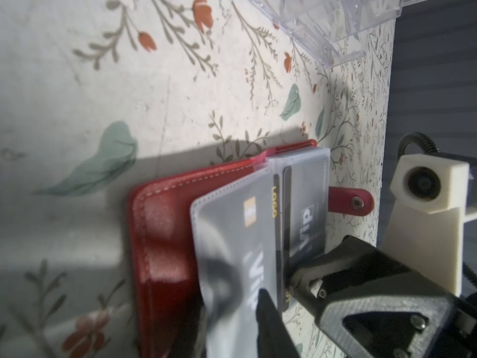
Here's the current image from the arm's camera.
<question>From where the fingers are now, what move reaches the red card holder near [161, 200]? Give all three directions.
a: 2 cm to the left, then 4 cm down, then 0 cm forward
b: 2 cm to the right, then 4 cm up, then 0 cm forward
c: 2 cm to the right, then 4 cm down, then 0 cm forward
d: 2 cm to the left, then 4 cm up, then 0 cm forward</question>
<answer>d</answer>
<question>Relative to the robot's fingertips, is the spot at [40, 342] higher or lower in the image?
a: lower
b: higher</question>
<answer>a</answer>
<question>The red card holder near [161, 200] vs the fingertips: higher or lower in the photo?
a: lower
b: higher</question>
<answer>b</answer>
